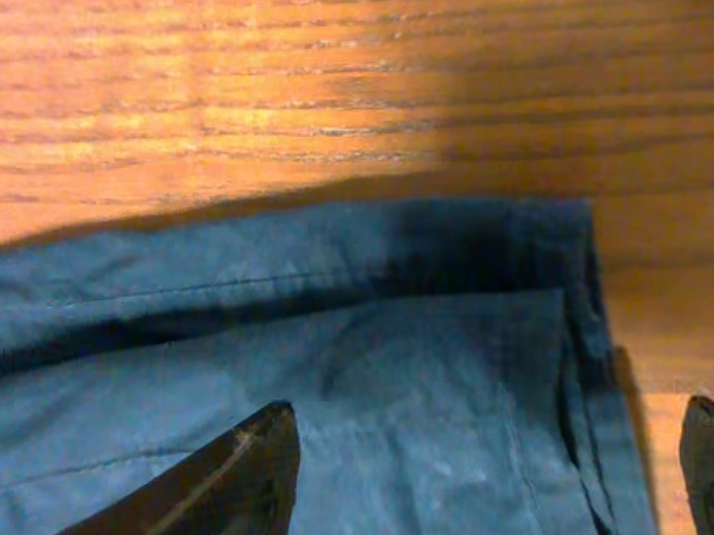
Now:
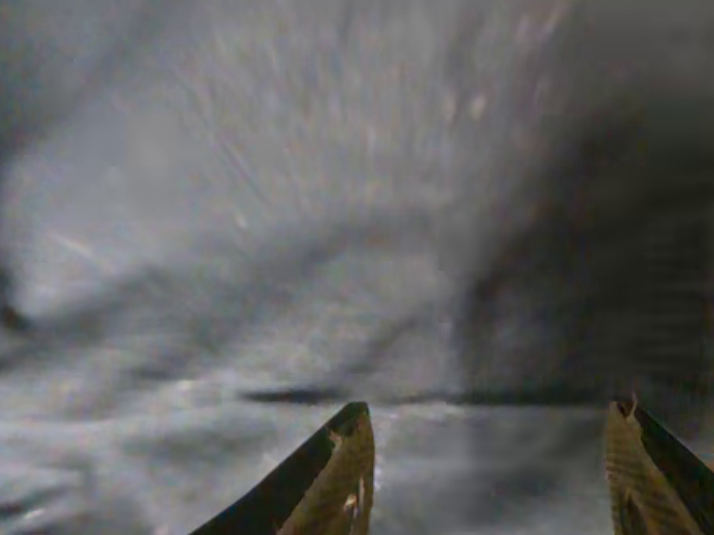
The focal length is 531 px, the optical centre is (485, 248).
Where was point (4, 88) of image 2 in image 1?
out of view
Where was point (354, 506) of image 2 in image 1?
on the gripper
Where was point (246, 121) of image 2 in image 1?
out of view
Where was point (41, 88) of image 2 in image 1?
out of view
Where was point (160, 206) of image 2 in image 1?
out of view
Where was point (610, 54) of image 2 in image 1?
out of view
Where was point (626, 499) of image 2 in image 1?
on the gripper
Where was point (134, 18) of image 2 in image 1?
out of view
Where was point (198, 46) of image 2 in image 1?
out of view
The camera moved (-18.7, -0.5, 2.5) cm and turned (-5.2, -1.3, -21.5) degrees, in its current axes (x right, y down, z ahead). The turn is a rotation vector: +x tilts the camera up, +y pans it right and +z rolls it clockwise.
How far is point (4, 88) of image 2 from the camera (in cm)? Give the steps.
Same point in image 1: out of view, so can't triangulate
Depth by eye ≈ 14.7 cm
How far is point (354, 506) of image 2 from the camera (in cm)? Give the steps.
Same point in image 1: it moves with the camera, so can't triangulate
Depth by eye ≈ 8.5 cm
